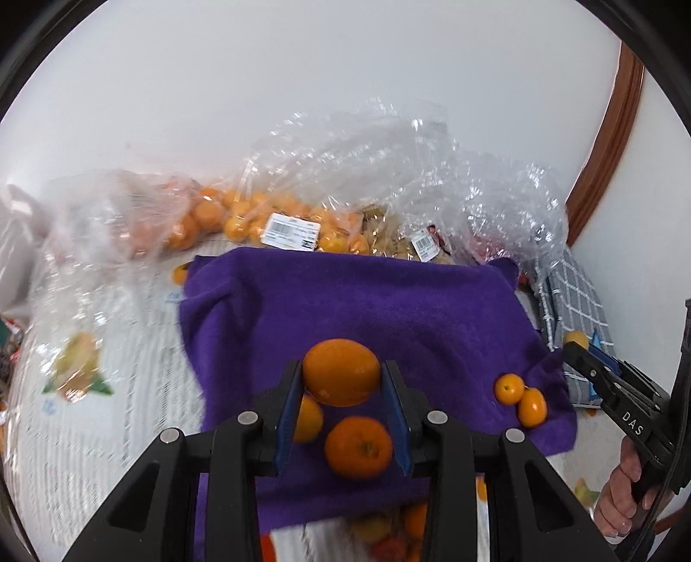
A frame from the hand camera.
range to the spot at pixel (404, 304) (millimetres)	271
viewer distance to the spot at pixel (193, 119) (millimetres)	237
range the spot at pixel (279, 359) to the spot at pixel (436, 321) (millimetres)	164
deeper of the spot at pixel (310, 368) and the spot at pixel (369, 91)	spot at pixel (369, 91)
3D dist the spot at pixel (459, 332) to the spot at pixel (193, 119) (millimetres)	407
farther one between the spot at pixel (279, 359) and the spot at pixel (459, 332)	spot at pixel (459, 332)
distance the spot at pixel (310, 368) to the spot at pixel (369, 91) (millimetres)	338
